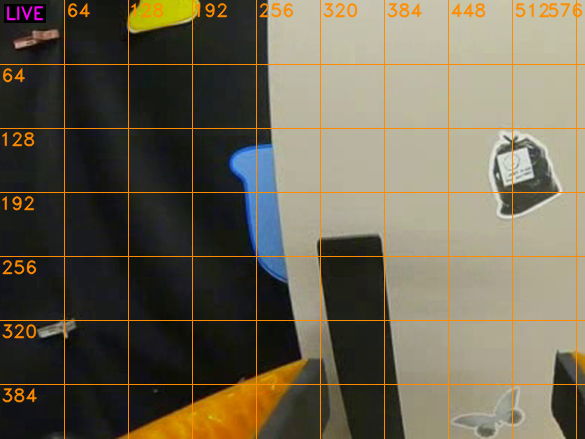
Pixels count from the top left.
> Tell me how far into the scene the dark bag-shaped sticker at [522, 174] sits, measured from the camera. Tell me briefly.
Looks like 24.2 cm.
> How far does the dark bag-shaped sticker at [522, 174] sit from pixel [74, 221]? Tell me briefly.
99.0 cm
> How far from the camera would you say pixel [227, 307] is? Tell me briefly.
Depth: 98.8 cm.
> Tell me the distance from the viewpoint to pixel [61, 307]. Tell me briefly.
Approximately 101.7 cm.
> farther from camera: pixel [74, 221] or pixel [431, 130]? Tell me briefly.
The more distant is pixel [74, 221].
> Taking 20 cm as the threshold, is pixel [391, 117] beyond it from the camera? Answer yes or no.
yes
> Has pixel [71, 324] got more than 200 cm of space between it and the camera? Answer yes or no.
no
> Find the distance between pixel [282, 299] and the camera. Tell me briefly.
It's roughly 95.2 cm from the lens.
